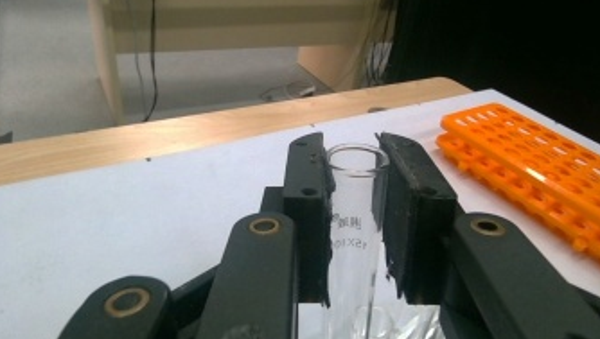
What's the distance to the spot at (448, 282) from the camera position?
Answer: 8.0 cm.
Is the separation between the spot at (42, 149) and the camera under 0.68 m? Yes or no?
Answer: Yes.
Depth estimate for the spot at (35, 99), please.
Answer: It's 174.6 cm away.
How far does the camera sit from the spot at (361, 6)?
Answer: 181.4 cm from the camera.
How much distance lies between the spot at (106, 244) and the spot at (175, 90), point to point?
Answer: About 177.8 cm.
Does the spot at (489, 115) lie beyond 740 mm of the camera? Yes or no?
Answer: No.
